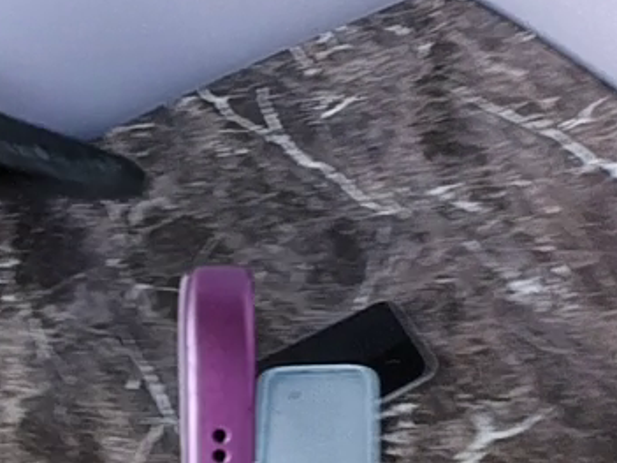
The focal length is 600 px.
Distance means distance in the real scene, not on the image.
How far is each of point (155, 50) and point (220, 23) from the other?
0.083 meters

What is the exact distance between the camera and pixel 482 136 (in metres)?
0.538

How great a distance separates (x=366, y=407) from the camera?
1.226 ft

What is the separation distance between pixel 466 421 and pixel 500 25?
1.535 ft

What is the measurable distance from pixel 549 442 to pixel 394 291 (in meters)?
0.159

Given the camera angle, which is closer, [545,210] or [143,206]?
[545,210]

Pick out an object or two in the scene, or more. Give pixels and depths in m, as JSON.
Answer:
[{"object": "case", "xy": [218, 435], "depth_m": 0.068}]

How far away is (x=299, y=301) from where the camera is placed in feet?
1.481

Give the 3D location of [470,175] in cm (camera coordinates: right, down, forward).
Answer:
(14.1, -4.8, 51.2)

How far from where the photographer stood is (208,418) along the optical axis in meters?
0.067

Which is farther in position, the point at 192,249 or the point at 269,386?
the point at 192,249

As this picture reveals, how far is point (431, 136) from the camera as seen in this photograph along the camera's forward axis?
1.797 feet

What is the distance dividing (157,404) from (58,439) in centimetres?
8.1

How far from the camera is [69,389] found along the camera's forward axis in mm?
425

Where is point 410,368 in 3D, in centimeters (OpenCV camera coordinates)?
(6.9, 9.0, 39.3)

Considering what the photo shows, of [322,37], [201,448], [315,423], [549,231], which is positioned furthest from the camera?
[322,37]

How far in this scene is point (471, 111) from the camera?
22.15 inches

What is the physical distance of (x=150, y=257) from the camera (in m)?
0.501
